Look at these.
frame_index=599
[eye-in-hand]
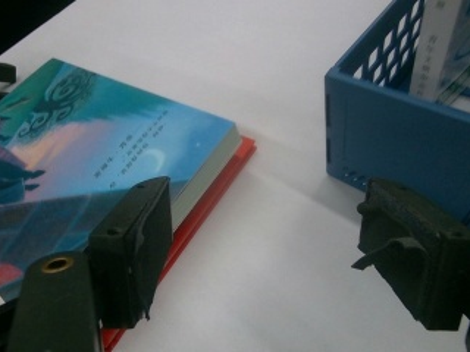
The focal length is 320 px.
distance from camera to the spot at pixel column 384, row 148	16.7 cm
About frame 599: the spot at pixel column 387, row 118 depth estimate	14.9 cm
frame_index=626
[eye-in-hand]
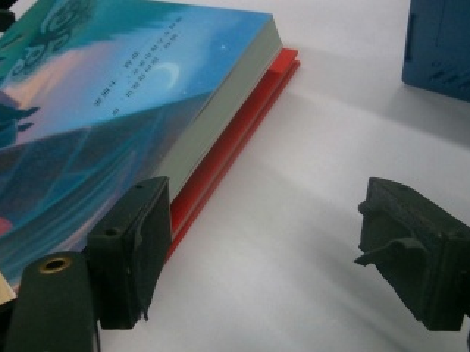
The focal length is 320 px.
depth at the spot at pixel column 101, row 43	19.9 cm
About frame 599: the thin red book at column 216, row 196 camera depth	23.4 cm
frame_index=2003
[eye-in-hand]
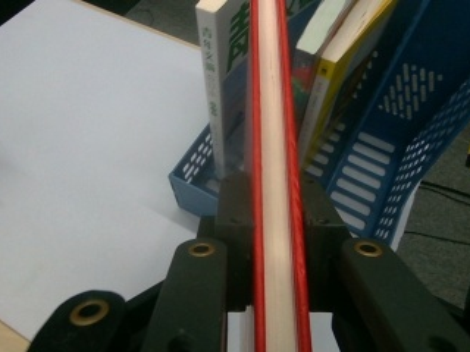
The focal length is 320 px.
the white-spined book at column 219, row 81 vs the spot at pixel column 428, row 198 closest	the white-spined book at column 219, row 81
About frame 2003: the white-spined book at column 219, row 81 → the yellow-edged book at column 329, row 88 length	10.4 cm
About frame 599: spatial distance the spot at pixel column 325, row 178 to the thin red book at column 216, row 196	7.9 cm
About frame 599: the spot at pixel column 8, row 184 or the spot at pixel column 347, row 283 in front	the spot at pixel column 347, row 283
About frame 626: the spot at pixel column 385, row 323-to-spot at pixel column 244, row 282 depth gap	2.6 cm
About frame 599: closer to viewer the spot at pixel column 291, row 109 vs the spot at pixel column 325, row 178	the spot at pixel column 325, row 178
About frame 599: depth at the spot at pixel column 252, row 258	20.8 cm
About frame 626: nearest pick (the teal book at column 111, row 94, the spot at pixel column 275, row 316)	the spot at pixel column 275, row 316
